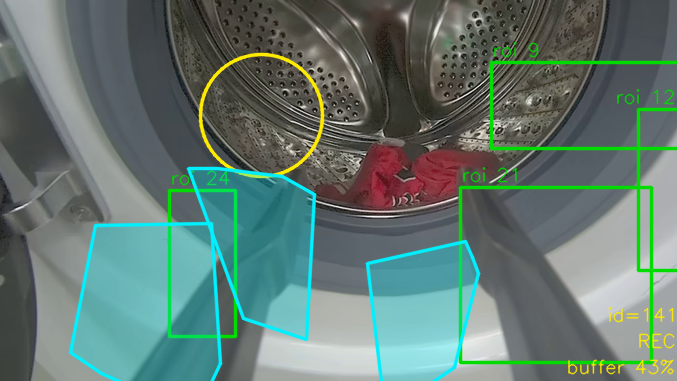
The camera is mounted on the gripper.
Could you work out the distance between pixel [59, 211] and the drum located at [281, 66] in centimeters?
41.4 centimeters.
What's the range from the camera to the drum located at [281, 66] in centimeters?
61.1 centimeters.
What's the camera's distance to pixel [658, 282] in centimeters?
26.4 centimeters.
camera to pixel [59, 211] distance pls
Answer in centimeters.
26.4 centimeters.
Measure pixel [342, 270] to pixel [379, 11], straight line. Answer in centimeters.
40.0 centimeters.
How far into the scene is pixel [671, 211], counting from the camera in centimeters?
24.6 centimeters.
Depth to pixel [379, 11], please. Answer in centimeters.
53.4 centimeters.
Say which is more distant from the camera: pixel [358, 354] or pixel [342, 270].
Pixel [358, 354].
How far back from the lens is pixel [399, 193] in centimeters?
39.4 centimeters.
